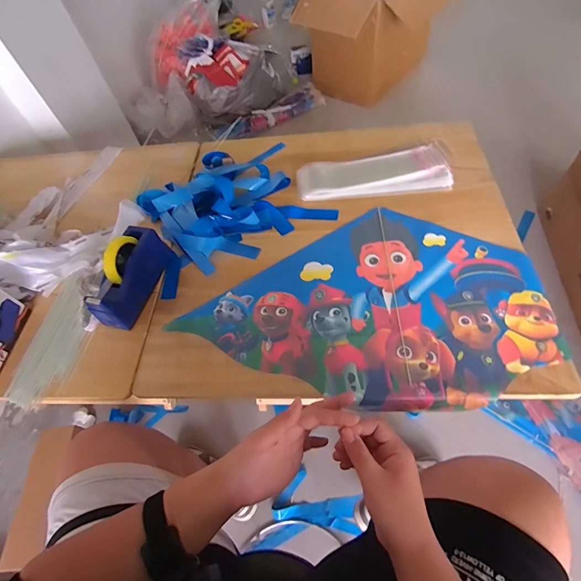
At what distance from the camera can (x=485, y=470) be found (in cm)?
49.3

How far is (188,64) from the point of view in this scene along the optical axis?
5.576ft

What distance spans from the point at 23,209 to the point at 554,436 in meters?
1.576

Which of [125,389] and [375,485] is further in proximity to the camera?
[125,389]

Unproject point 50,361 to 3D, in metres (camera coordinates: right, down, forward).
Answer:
(-0.478, 0.141, 0.685)

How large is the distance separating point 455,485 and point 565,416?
73.8 centimetres

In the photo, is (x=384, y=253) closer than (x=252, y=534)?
Yes

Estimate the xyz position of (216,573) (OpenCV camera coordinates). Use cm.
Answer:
(-7.6, 29.2, 35.5)

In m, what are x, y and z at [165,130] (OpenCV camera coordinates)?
(-0.665, -0.853, 1.830)

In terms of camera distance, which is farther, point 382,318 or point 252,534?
point 252,534

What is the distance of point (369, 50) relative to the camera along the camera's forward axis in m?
1.632

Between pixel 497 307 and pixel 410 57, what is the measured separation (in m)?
1.680

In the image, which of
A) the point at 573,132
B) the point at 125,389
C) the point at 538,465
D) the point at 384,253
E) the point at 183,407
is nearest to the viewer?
the point at 125,389

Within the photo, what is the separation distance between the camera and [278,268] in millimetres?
752

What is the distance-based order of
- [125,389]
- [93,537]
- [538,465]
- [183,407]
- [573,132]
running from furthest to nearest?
[573,132] → [183,407] → [538,465] → [125,389] → [93,537]

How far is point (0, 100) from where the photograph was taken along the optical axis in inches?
44.07

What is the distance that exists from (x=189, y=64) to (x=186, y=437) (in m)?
1.707

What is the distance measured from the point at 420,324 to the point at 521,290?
0.206 m

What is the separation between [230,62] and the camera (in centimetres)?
176.8

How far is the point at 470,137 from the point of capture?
2.934ft

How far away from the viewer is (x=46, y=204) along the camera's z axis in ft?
3.013

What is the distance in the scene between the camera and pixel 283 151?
0.959 metres

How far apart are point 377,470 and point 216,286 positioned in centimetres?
51.2
